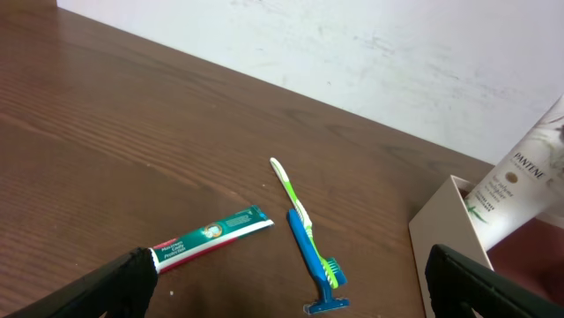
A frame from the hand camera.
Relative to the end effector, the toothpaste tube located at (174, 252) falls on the left.
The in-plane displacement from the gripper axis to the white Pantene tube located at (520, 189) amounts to 20.7 centimeters to the right and 6.0 centimeters down.
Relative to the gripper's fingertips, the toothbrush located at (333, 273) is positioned 4.7 centimeters to the right, 14.5 centimeters down and 12.7 centimeters forward.
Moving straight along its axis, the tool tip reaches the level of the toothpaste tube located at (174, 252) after 10.4 centimeters.
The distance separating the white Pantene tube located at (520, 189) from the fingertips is 25.8 centimeters.
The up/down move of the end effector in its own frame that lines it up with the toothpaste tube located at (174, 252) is 9.6 centimeters down.
